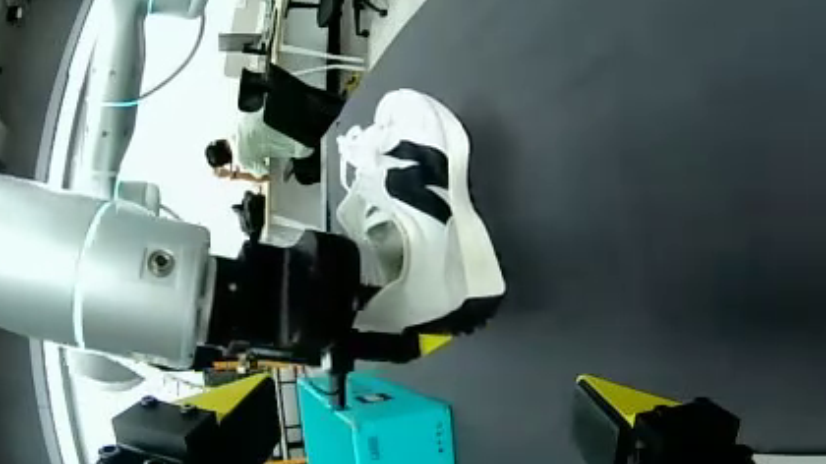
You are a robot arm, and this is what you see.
**Question:** Which of the shoe and the teal box is at the greater distance from the camera?
**Answer:** The teal box

**Question:** Tell me how wide the shoe is. Measure in millimeters.
**Answer:** 123 millimetres

**Question:** What distance separates the teal box located at [380, 453] from the shoe located at [415, 227]? Measure in millimeters.
**Answer:** 370 millimetres

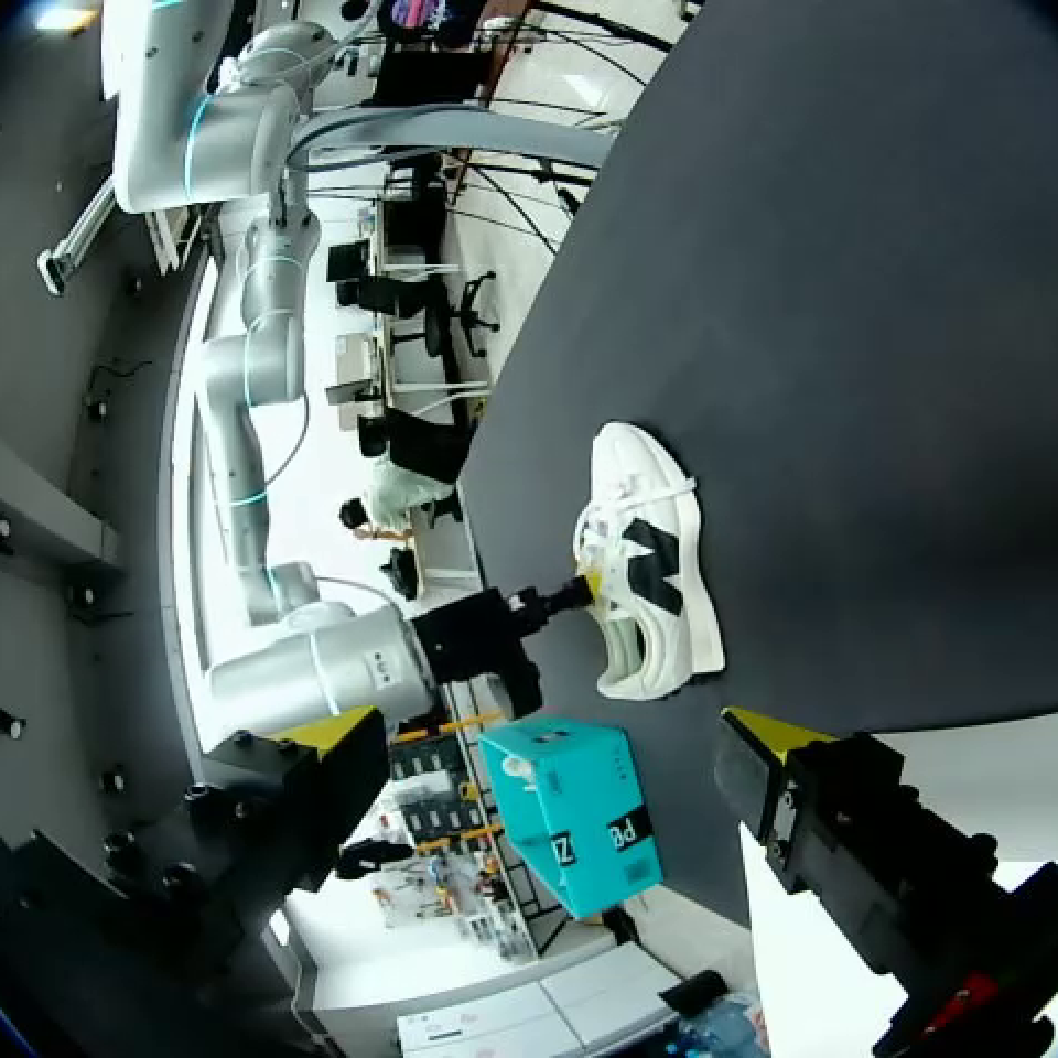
**Question:** Which of the shoe located at [638, 527] and the teal shoebox is at the greater distance from the camera?
**Answer:** The teal shoebox

**Question:** What distance separates the teal shoebox located at [569, 799] from the shoe located at [638, 527]? Measure in millimeters.
**Answer:** 414 millimetres

